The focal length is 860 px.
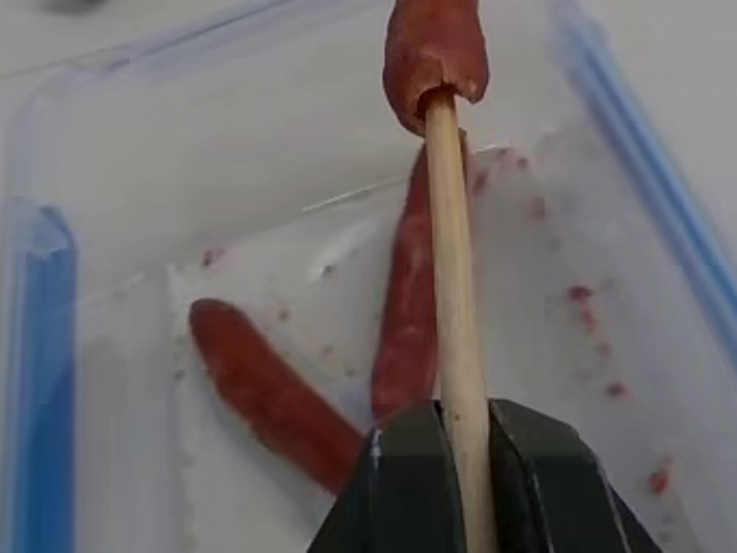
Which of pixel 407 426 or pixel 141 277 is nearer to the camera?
pixel 407 426

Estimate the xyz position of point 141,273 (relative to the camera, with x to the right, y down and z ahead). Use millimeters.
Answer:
(-76, 0, 291)

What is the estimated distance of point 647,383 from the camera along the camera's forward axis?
0.211 metres

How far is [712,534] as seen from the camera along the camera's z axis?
0.601ft

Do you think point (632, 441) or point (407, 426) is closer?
point (407, 426)

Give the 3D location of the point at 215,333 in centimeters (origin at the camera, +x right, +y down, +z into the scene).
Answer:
(-4.5, 1.8, 25.5)

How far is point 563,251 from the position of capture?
24.7cm

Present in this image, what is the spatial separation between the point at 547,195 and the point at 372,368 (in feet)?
0.253

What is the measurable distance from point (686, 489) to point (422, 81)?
11.7 centimetres

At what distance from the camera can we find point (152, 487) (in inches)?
9.28

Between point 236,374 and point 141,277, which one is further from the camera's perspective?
point 141,277

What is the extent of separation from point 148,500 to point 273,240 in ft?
0.307

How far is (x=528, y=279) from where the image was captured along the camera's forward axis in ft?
0.806

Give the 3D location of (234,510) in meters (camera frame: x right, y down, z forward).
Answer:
(-0.036, 0.063, 0.226)

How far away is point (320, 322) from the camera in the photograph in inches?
10.21

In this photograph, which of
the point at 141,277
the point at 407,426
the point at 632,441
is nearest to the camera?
the point at 407,426

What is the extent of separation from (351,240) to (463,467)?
0.641 feet

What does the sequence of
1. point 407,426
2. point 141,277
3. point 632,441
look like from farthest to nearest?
point 141,277
point 632,441
point 407,426

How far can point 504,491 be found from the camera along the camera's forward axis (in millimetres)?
76

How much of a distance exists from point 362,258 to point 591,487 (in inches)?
8.00

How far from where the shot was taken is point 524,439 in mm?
78

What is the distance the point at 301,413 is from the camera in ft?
0.744

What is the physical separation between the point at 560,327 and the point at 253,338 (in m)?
0.089
